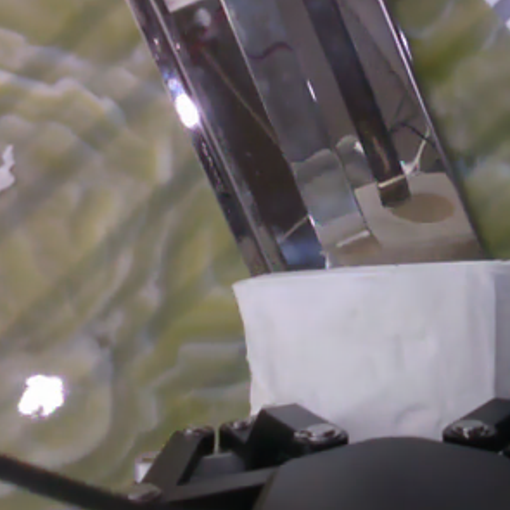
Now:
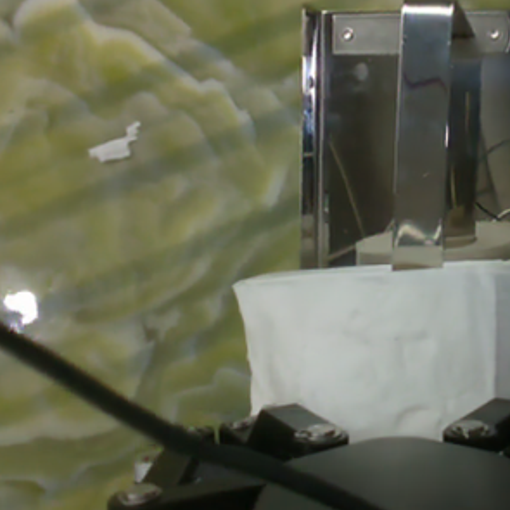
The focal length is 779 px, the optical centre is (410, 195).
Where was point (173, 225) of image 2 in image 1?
[83, 231]
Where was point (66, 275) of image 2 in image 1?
[2, 316]
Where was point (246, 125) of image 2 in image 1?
[113, 111]
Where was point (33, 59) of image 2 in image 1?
out of view
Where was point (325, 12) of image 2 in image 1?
out of view
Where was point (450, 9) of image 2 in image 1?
out of view
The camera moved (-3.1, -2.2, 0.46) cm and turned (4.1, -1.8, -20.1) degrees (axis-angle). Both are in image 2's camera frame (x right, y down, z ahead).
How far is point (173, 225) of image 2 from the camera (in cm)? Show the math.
Match in image 1: (83, 231)
Lens distortion: small
Without the rotation = (83, 231) rotated by (-4.1, 1.8, 20.1) degrees = (109, 176)
Parallax in x = 109 − 173 = -64 px
Pixels from centre = 109 − 410 = -301 px
Depth = (focal length × move right − pixels from centre × move ahead) ÷ parallax = (779 × (-3.1) − (-301) × 0.46) ÷ (-64) = (-2414.9 − (-138.46)) ÷ (-64) = -2276.44 ÷ (-64) = 35.6 cm
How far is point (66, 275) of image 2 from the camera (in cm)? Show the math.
Match in image 1: (2, 316)
Lens distortion: small
Without the rotation = (2, 316) rotated by (-4.1, 1.8, 20.1) degrees = (4, 227)
Parallax in x = 4 − 66 = -62 px
Pixels from centre = 4 − 410 = -406 px
Depth = (focal length × move right − pixels from centre × move ahead) ÷ parallax = (779 × (-3.1) − (-406) × 0.46) ÷ (-62) = (-2414.9 − (-186.76)) ÷ (-62) = -2228.14 ÷ (-62) = 35.9 cm
